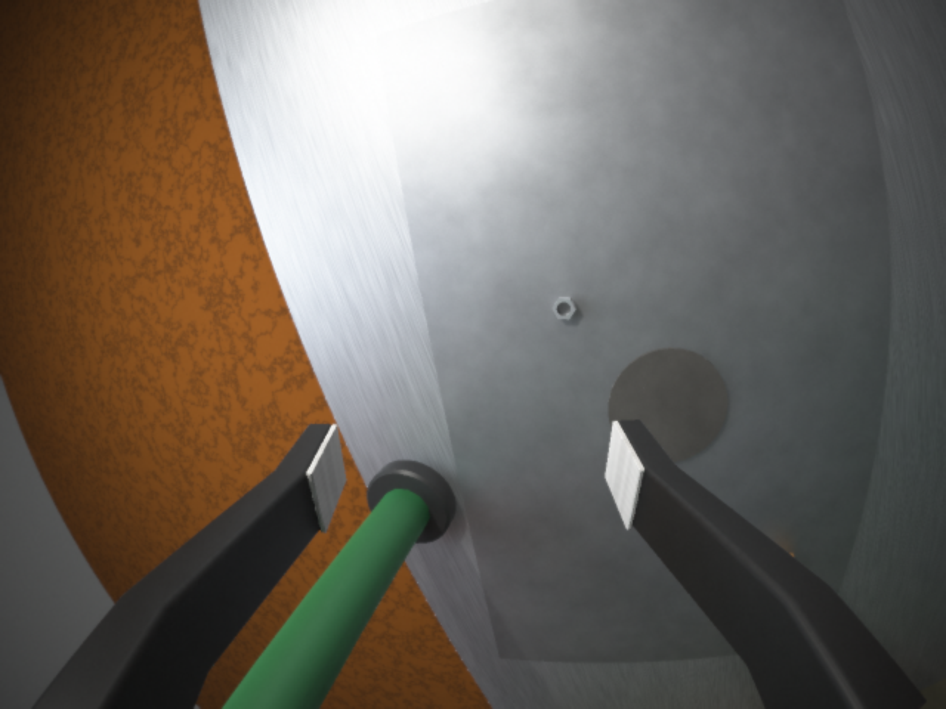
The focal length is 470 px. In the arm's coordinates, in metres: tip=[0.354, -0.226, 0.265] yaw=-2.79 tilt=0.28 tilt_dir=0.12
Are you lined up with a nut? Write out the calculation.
Nut: at (563, 315)
Spot straight below the gripper: (554, 312)
Offset right in the picture ≈ 0.007 m
Offset up in the picture ≈ -0.002 m
Picture right, in the arm's axes = (cos(yaw), sin(yaw)) = (cos(-2.79), sin(-2.79)) = (-0.939, -0.344)
Picture up, in the arm's axes = (-sin(yaw), cos(yaw)) = (0.344, -0.939)
Move = offset right × picture right + offset up × picture up = 0.007 × (-0.939, -0.344) + (-0.002) × (0.344, -0.939) = (-0.007, -0.001) m
Goal = tip + move = (0.354, -0.226) + (-0.007, -0.001) = (0.347, -0.227) m
Distance to move = √((-0.007)² + (-0.001)²) = 0.007 m
Lined up (within 0.02 m)? 0.007 < 0.02, so yes
